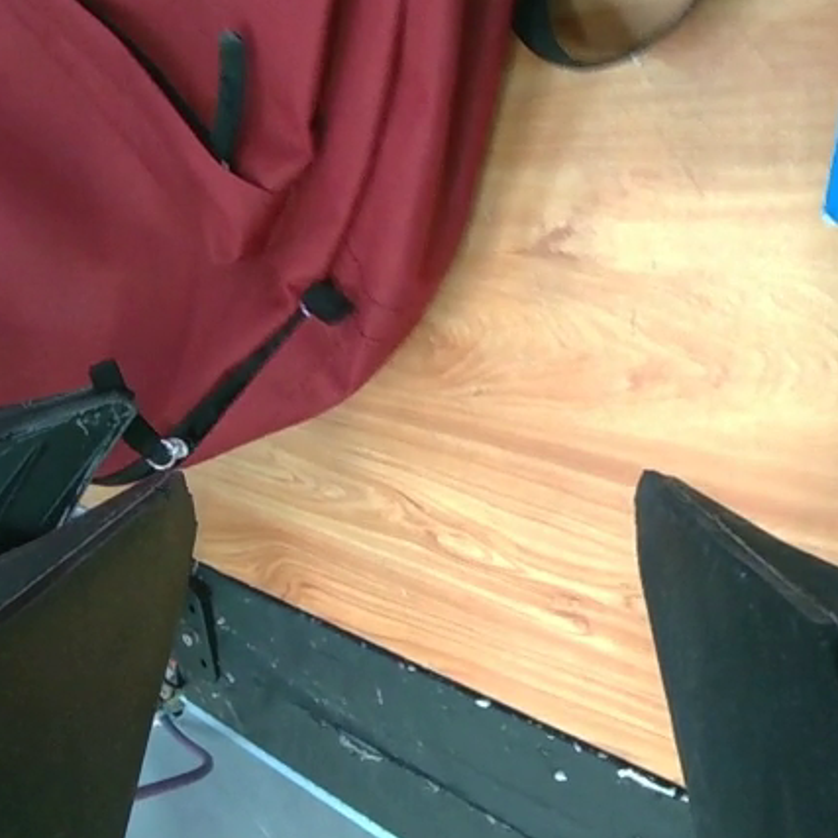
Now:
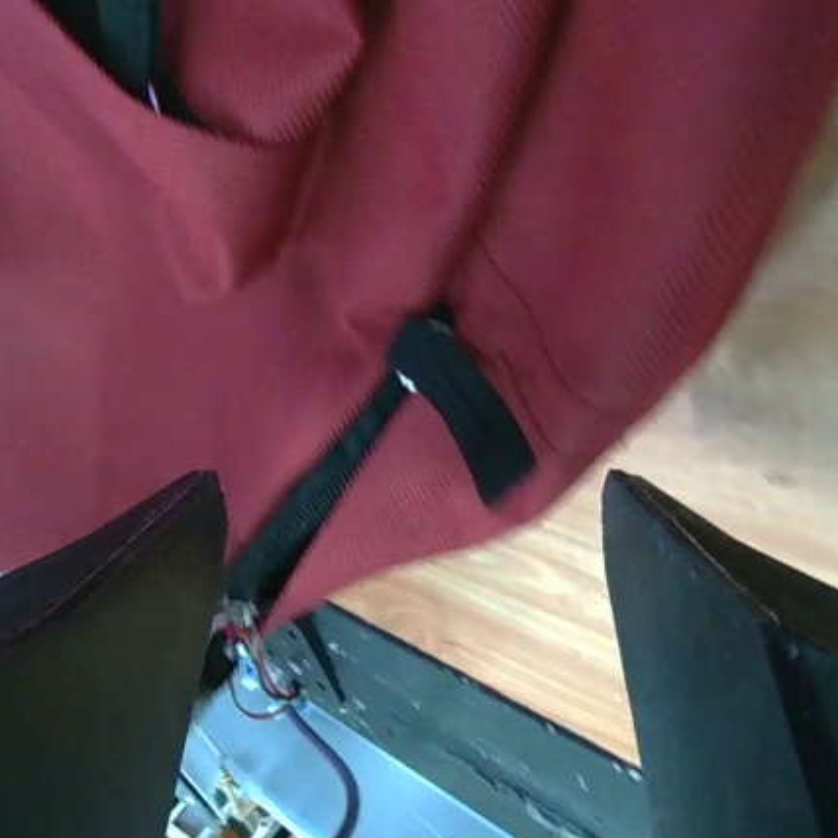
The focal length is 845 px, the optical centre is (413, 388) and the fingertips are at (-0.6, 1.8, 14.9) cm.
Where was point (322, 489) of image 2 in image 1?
[246, 372]
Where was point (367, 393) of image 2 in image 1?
[285, 320]
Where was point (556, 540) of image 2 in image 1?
[377, 465]
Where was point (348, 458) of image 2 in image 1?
[264, 354]
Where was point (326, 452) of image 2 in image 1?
[254, 351]
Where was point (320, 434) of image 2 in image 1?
[254, 341]
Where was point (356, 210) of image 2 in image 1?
[298, 230]
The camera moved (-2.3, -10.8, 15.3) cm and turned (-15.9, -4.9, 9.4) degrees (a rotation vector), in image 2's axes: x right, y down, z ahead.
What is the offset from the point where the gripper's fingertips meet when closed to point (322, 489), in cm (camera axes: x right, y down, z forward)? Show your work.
Match in image 1: (246, 372)
Lens distortion: small
Without the rotation = (246, 372) rotated by (15.9, 4.9, -9.4) degrees = (295, 156)
Disparity in y = 156 - 489 = -333 px
Pixels from centre = 156 - 388 = -232 px
Depth = (focal length * move down - pixels from centre * move ahead) / disparity = (845 * (-10.8) - (-232) * 15.3) / (-333) = (-9126 - (-3549.6)) / (-333) = -5576.4 / (-333) = 16.7 cm
Right of the camera = (x - centre x) * depth / focal length = (322 - 413) * 16.7 / 845 = -1.8 cm
Down from the camera = (y - centre y) * depth / focal length = (489 - 388) * 16.7 / 845 = 2.0 cm
From the fingertips = (right, down, depth) - fingertips = (-1.8, 2.0, 16.7) - (-0.6, 1.8, 14.9) = (-1.2, 0.2, 1.8) cm
Between the fingers? maybe
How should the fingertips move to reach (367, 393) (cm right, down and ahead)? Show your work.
Match in image 1: (285, 320)
Lens distortion: small
Without the rotation = (285, 320) rotated by (15.9, 4.9, -9.4) degrees = (323, 93)
Disparity in y = 93 - 393 = -300 px
Pixels from centre = 93 - 388 = -295 px
Depth = (focal length * move down - pixels from centre * move ahead) / disparity = (845 * (-10.8) - (-295) * 15.3) / (-300) = (-9126 - (-4513.5)) / (-300) = -4612.5 / (-300) = 15.4 cm
Right of the camera = (x - centre x) * depth / focal length = (367 - 413) * 15.4 / 845 = -0.8 cm
Down from the camera = (y - centre y) * depth / focal length = (393 - 388) * 15.4 / 845 = 0.1 cm
From the fingertips = (right, down, depth) - fingertips = (-0.8, 0.1, 15.4) - (-0.6, 1.8, 14.9) = (-0.2, -1.7, 0.5) cm
Between the fingers? no
